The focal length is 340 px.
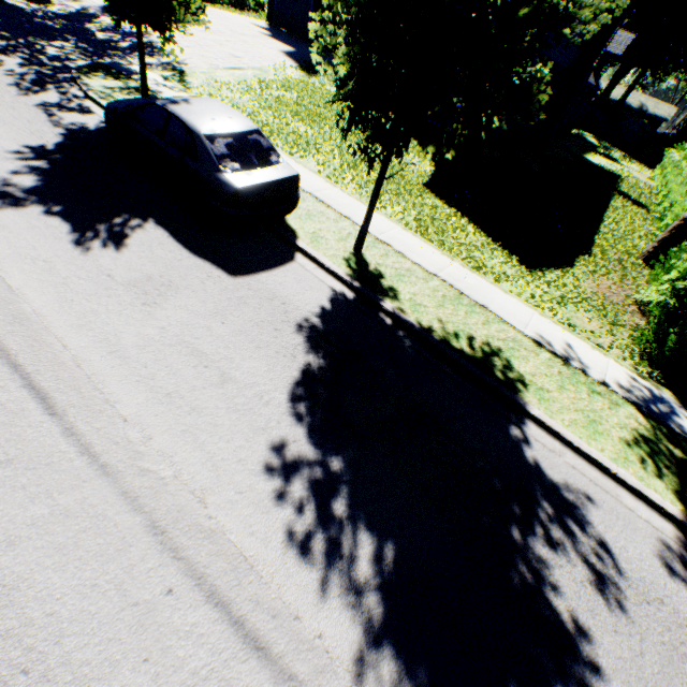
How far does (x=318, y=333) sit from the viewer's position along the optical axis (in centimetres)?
568

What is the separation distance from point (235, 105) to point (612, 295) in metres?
14.1

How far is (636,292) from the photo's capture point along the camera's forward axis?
32.8ft

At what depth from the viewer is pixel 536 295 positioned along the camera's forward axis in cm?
889

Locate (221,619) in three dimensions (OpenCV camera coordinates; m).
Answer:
(-1.04, 2.35, 2.93)

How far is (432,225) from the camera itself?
10008 mm

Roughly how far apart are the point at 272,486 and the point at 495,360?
4589 millimetres

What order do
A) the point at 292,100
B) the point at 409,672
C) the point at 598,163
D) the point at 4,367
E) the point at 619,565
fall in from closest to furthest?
the point at 409,672
the point at 4,367
the point at 619,565
the point at 292,100
the point at 598,163

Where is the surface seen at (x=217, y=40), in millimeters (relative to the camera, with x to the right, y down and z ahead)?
(-6380, -15339, 17375)

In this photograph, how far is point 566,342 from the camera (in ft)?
24.6

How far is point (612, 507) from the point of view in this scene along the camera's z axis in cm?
492

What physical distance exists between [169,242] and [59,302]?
6.96 feet

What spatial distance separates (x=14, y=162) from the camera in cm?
654

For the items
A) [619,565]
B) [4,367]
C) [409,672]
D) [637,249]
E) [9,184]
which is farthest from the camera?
[637,249]

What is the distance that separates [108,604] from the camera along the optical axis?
9.18ft

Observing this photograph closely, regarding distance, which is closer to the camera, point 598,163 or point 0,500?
point 0,500

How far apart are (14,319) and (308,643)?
4979mm

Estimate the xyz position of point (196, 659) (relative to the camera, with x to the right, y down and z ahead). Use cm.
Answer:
(-116, 251, 272)

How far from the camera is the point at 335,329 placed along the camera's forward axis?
19.3 ft

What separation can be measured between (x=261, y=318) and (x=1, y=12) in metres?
17.4

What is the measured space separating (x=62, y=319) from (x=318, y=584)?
4.49m

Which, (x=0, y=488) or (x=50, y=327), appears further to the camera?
(x=50, y=327)

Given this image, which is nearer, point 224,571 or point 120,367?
point 224,571
